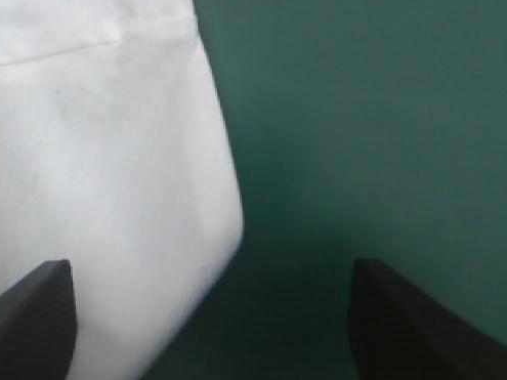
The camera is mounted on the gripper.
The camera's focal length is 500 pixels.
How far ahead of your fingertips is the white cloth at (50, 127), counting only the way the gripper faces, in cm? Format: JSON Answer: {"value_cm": 4.2}
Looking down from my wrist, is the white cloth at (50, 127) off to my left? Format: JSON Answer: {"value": true}
